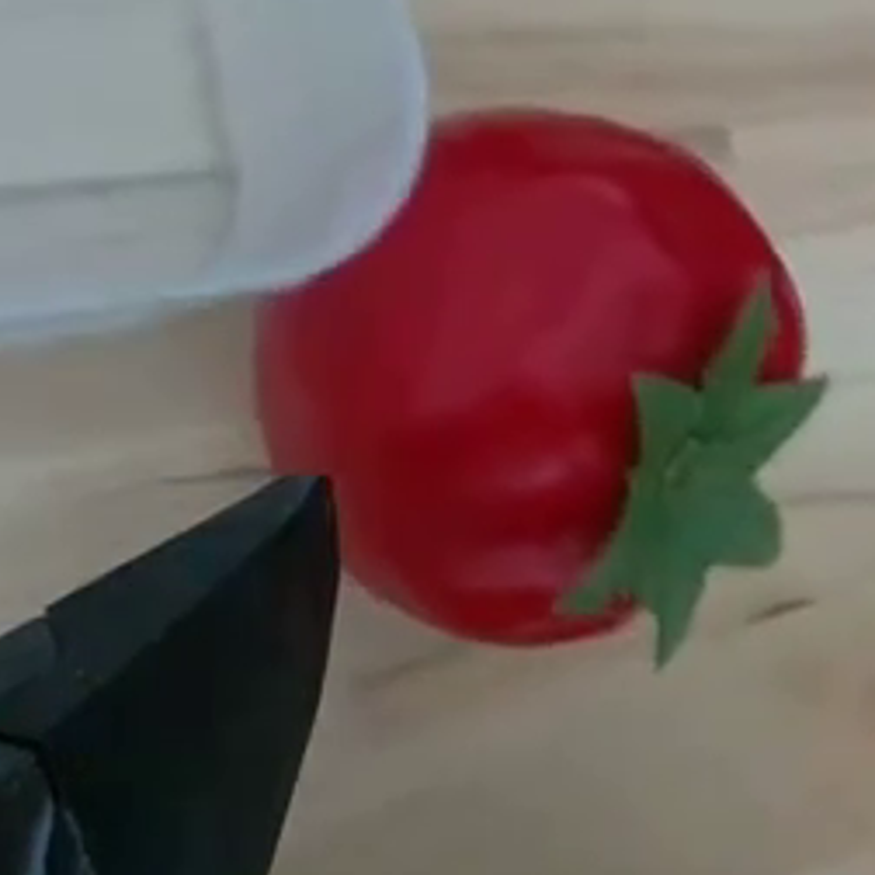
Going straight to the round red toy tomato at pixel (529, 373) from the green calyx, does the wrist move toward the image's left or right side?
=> Left.
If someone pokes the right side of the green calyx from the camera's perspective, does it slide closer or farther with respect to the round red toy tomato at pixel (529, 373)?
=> Closer.
